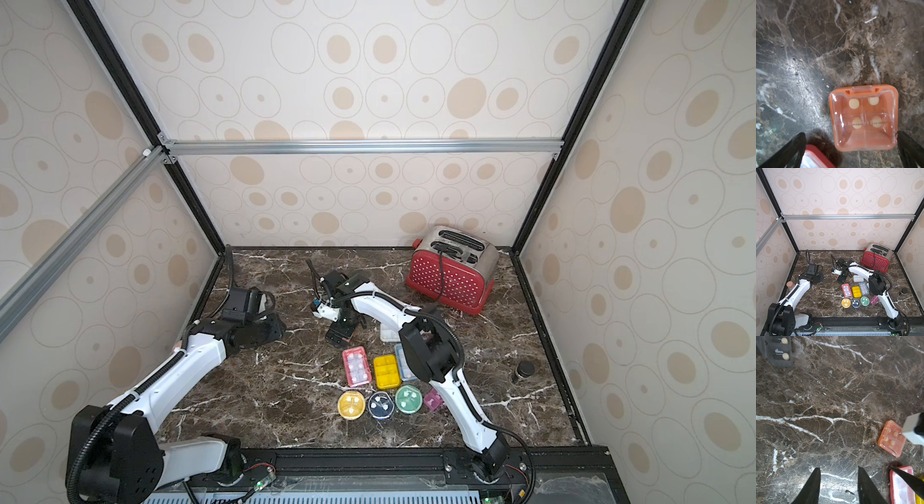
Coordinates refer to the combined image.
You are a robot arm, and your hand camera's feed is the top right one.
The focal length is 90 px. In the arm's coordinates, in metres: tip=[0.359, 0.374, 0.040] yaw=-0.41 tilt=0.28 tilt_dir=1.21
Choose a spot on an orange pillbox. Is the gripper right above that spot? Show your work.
Orange pillbox: pixel (863, 117)
Where the gripper would land: (851, 126)
Gap right in the picture ≈ 0.013 m
Gap up in the picture ≈ 0.011 m
Picture right, in the arm's axes = (cos(yaw), sin(yaw)) = (cos(-0.41), sin(-0.41)) = (0.917, -0.399)
Picture up, in the arm's axes = (-sin(yaw), cos(yaw)) = (0.399, 0.917)
Move = gap right × picture right + gap up × picture up = 0.013 × (0.917, -0.399) + 0.011 × (0.399, 0.917) = (0.016, 0.005) m
Target = tip + move = (0.359, 0.374) + (0.016, 0.005) = (0.375, 0.379) m
Distance to move = √(0.016² + 0.005²) = 0.017 m
Lined up (within 0.02 m)? 0.017 < 0.02, so yes
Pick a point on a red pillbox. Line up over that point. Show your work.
Red pillbox: pixel (816, 157)
Where the gripper would land: (851, 126)
Gap right in the picture ≈ -0.042 m
Gap up in the picture ≈ -0.034 m
Picture right, in the arm's axes = (cos(yaw), sin(yaw)) = (cos(-0.41), sin(-0.41)) = (0.917, -0.399)
Picture up, in the arm's axes = (-sin(yaw), cos(yaw)) = (0.399, 0.917)
Move = gap right × picture right + gap up × picture up = -0.042 × (0.917, -0.399) + (-0.034) × (0.399, 0.917) = (-0.052, -0.014) m
Target = tip + move = (0.359, 0.374) + (-0.052, -0.014) = (0.307, 0.360) m
Distance to move = √((-0.052)² + (-0.014)²) = 0.054 m
Lined up already (within 0.02 m)? 0.054 ≥ 0.02, so no
